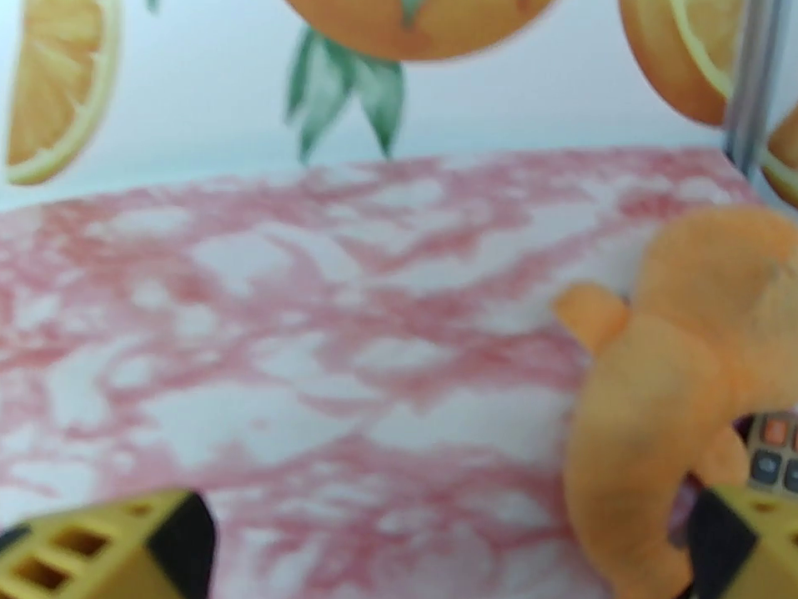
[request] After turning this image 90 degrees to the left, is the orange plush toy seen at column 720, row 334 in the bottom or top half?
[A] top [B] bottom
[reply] [A]
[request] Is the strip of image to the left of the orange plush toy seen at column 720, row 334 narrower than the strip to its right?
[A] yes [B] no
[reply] [B]
